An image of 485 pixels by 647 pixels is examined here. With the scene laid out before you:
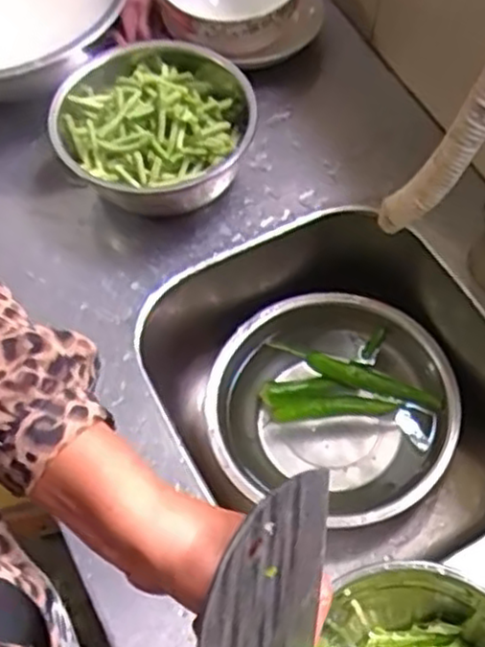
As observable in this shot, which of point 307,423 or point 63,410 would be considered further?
point 307,423

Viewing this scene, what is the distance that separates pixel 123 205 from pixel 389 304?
0.300 meters

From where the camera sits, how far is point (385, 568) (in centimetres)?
49.3

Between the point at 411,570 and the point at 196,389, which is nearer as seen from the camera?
the point at 411,570

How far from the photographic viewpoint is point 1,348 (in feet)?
1.289

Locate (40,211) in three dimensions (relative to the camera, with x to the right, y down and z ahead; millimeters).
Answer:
(-203, -110, 801)

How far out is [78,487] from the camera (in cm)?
37.7

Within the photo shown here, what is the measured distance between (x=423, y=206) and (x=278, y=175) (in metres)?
0.317

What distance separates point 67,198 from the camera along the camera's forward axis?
0.800m

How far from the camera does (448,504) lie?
0.743m

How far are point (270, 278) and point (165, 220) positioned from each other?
13.1 cm

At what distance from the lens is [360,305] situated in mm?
815

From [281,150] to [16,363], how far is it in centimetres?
50.1

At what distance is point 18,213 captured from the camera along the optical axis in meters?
0.799

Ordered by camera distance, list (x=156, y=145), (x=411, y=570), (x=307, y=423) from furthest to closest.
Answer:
(x=307, y=423) > (x=156, y=145) > (x=411, y=570)

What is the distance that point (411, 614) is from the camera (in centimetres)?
52.7

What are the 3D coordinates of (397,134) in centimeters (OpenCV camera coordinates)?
(17.7, -20.7, 82.5)

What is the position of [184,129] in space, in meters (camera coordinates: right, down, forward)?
(-0.050, -0.176, 0.716)

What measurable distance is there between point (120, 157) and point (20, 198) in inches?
5.78

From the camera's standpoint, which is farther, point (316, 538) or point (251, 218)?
point (251, 218)

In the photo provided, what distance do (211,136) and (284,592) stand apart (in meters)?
0.485

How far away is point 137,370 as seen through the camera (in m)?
0.678

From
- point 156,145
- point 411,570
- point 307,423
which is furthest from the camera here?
point 307,423
